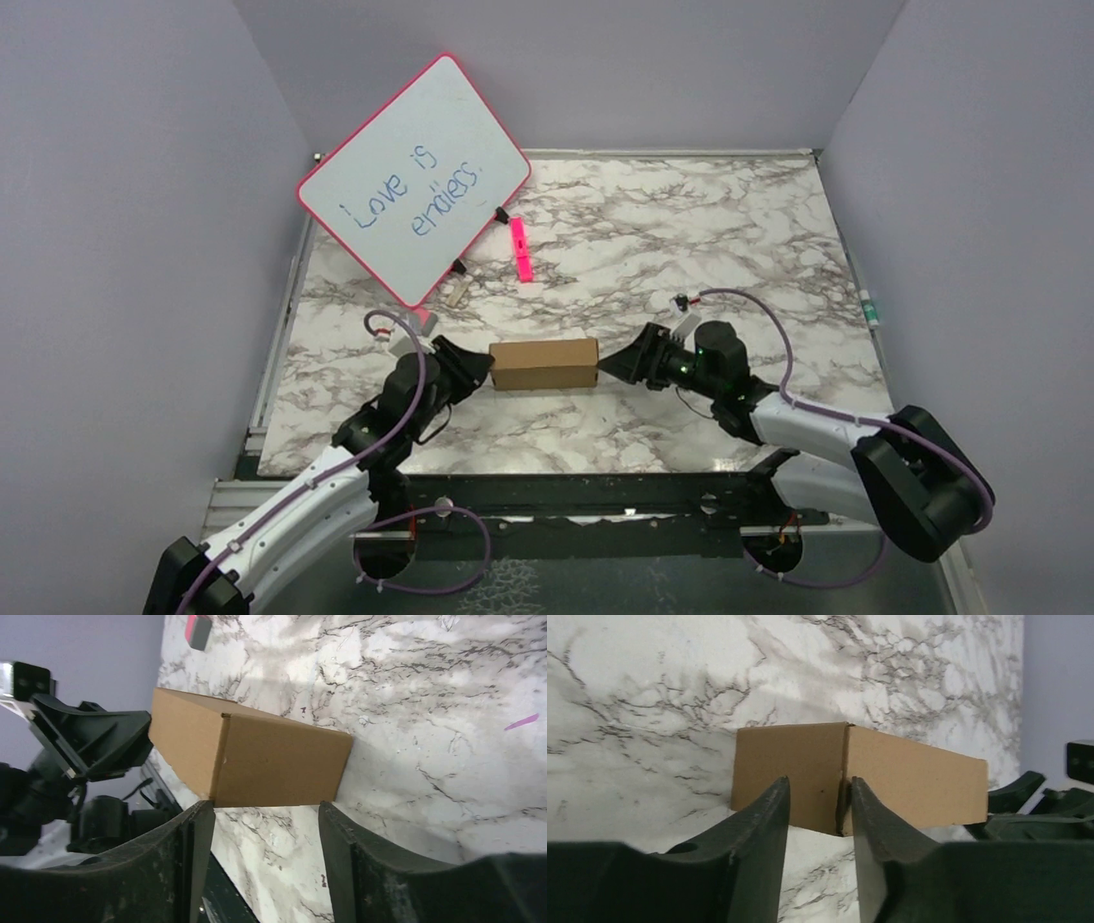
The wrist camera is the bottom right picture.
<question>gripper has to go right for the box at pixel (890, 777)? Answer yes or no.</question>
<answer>Yes.</answer>
